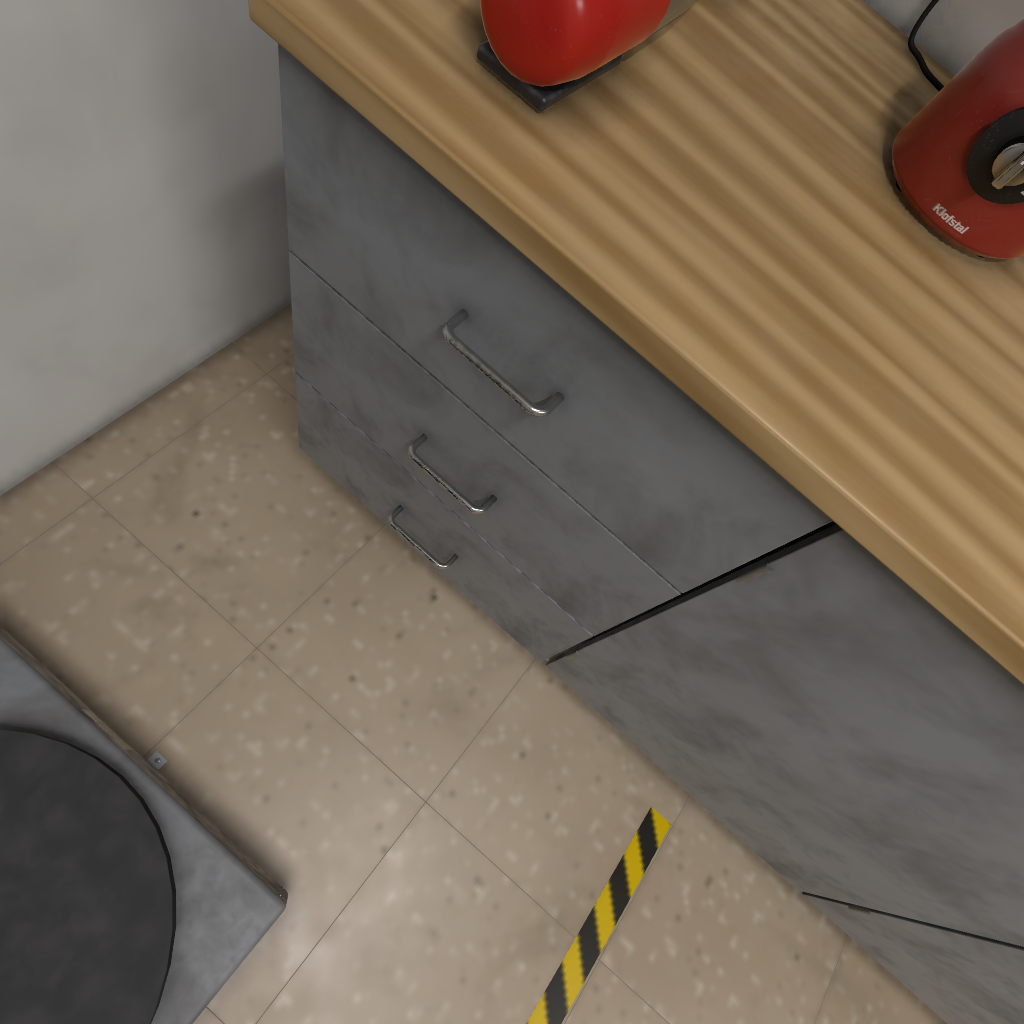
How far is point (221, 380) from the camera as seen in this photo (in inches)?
50.16

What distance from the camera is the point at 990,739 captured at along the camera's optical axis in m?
0.548

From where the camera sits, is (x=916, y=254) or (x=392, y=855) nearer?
(x=916, y=254)

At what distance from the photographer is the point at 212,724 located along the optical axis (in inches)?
41.26

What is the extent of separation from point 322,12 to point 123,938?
1.053 metres

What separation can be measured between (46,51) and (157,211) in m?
0.265

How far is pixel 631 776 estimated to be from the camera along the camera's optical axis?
3.974 ft

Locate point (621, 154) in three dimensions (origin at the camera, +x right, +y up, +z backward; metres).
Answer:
(0.087, 0.285, -0.503)

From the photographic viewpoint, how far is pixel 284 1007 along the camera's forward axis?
0.939 metres

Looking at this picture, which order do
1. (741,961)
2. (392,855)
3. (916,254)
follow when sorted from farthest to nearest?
(741,961) > (392,855) > (916,254)

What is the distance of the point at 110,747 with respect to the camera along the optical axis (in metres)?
0.915

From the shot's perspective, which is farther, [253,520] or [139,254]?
[253,520]

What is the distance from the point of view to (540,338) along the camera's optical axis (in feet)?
1.819

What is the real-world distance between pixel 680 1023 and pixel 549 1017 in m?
0.239

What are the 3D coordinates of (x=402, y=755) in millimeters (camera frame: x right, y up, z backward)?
(-193, -430, -1112)

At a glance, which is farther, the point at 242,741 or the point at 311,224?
the point at 242,741

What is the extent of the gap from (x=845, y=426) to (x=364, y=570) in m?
0.937

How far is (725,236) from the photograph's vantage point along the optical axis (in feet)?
1.644

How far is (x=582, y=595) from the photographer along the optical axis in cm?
84.4

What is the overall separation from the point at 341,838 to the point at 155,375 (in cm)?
90.1

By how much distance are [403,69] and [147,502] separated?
3.114 feet

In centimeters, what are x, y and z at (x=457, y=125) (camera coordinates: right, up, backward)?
(-4.0, 28.4, -46.2)

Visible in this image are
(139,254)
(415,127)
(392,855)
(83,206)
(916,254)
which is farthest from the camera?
(392,855)
